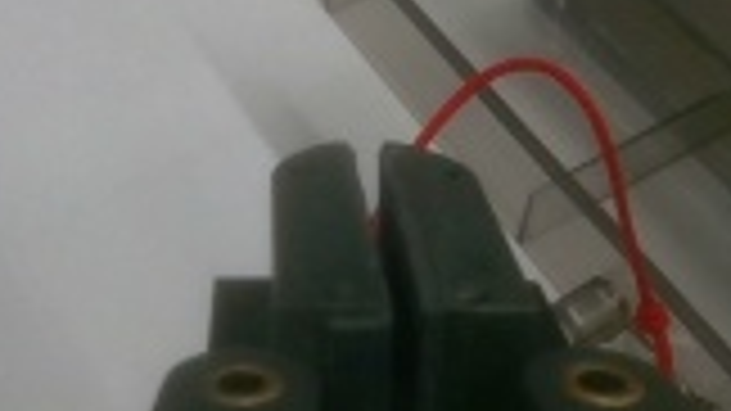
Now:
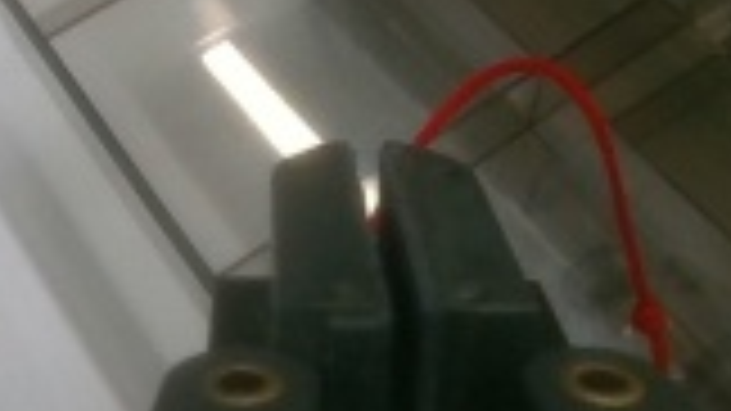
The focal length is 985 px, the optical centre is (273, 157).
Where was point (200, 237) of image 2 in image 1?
hidden
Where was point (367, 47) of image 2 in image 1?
[584, 48]
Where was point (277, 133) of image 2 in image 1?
hidden
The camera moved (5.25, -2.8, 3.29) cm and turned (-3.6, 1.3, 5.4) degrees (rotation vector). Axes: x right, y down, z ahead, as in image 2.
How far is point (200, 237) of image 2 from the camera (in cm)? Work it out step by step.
In image 1: hidden, so can't triangulate
Depth by eye: about 21.0 cm
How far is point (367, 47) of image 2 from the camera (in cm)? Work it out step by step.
In image 1: (584, 48)
Lens distortion: small
With the camera's turn undone = (584, 48) rotated by (3.6, -1.3, -5.4) degrees = (548, -42)
Shift in x = 548 - 367 = 181 px
Pixels from centre = 548 - 273 = 275 px
Depth = (focal length * move right - pixels from centre * move ahead) / shift = (985 * 5.25 - 275 * 3.29) / 181 = (5171.25 - 904.75) / 181 = 4266.5 / 181 = 23.6 cm
